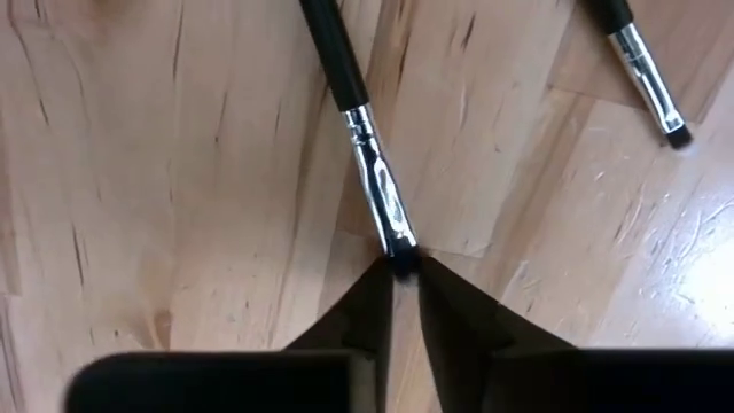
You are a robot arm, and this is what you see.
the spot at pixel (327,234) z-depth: 3.5 inches
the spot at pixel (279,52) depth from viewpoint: 2.9 inches
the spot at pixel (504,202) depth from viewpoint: 3.5 inches
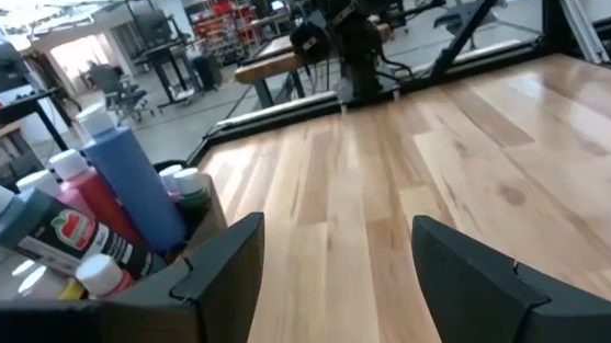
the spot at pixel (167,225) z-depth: 15.4 inches
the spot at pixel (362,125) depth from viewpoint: 25.1 inches
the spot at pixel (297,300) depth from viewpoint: 12.7 inches
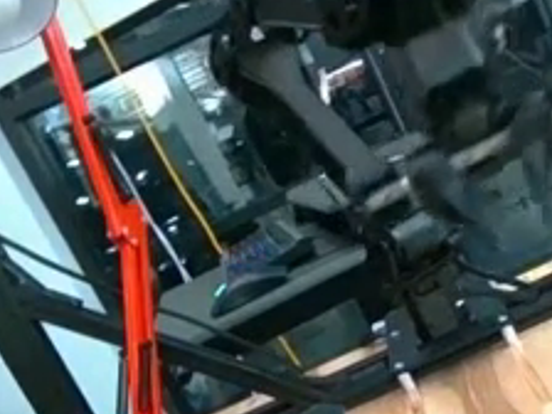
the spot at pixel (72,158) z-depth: 152.8 inches
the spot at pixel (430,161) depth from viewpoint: 21.7 inches
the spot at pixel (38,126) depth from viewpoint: 152.8 inches
